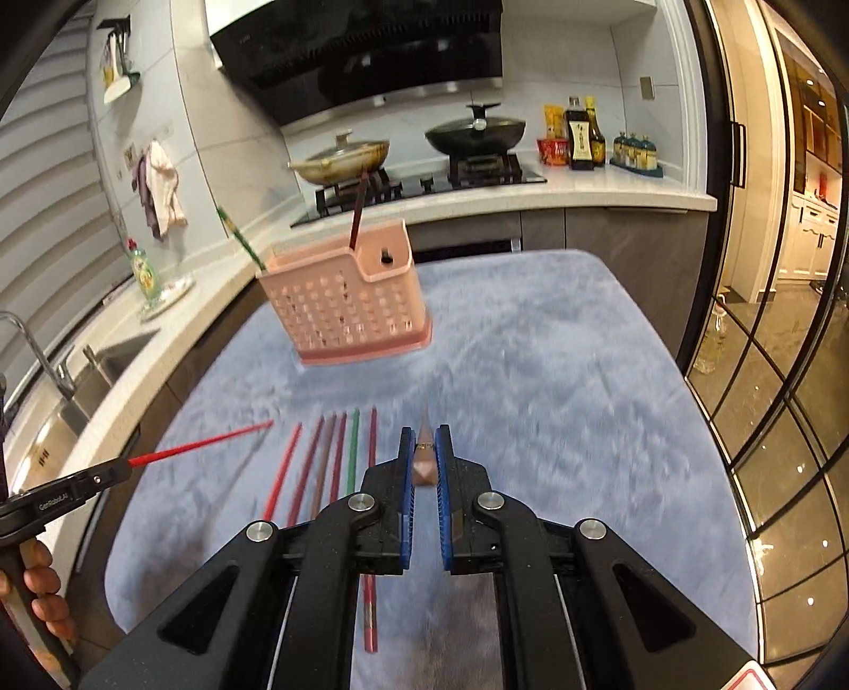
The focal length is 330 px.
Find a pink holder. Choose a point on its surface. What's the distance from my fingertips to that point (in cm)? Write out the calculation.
Where the fingertips would meet: pixel (429, 447), depth ≈ 12.9 cm
Pink holder: pixel (345, 313), depth ≈ 37.2 cm
Forward = object depth - fingertip depth = 37.2 - 12.9 = 24.3 cm
Right of the fingertips ≈ -9.5 cm
Down from the fingertips ≈ -8.6 cm
Total distance = √(forward² + right² + down²) = √(24.3² + (-9.5)² + (-8.6)²) = 27.5 cm
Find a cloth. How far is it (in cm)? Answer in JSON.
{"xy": [557, 382], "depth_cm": 31.1}
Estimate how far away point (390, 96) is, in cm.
93.6
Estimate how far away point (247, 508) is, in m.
0.267
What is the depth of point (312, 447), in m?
0.316
